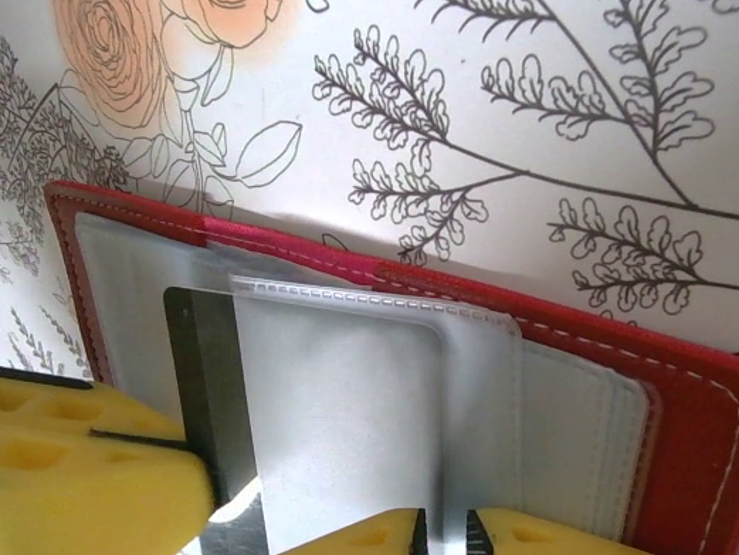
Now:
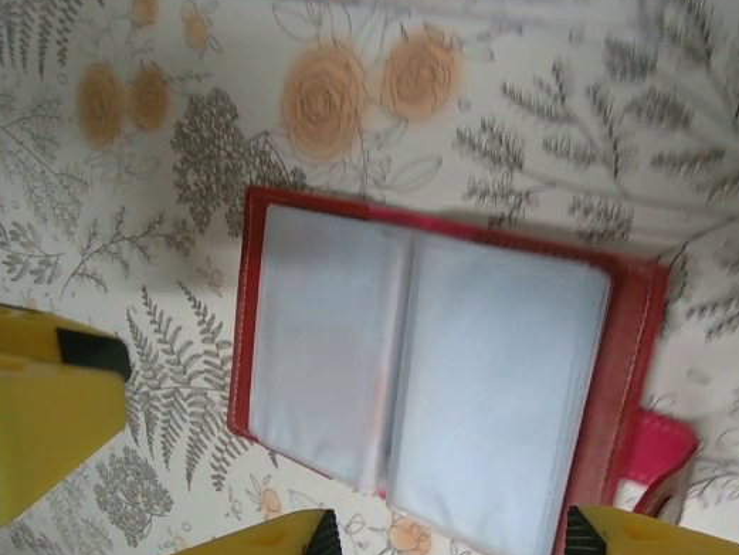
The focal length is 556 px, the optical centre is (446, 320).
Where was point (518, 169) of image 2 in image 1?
[439, 140]
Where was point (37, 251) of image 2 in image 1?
out of view
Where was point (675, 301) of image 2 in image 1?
out of view
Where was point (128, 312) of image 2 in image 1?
[11, 339]
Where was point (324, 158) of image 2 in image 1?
[136, 126]
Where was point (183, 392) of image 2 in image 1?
hidden
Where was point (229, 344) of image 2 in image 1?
hidden
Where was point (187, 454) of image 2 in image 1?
hidden
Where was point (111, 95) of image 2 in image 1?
out of view
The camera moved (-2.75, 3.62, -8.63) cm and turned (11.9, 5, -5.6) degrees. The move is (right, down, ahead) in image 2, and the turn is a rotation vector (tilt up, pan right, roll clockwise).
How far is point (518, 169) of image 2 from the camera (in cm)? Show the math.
In image 1: (439, 140)
Lens distortion: small
With the camera's turn undone = (439, 140) rotated by (-11.9, -5, 5.6) degrees = (403, 259)
Shift in x = 403 − 518 = -115 px
Pixels from centre = 403 − 446 = -43 px
Depth = (focal length × move right − pixels from centre × move ahead) / shift = (556 × (-2.75) − (-43) × (-8.63)) / (-115) = (-1529 − 371.09) / (-115) = -1900.09 / (-115) = 16.5 cm
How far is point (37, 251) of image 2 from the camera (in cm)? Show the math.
In image 1: out of view, so can't triangulate
Depth by eye ≈ 32.0 cm
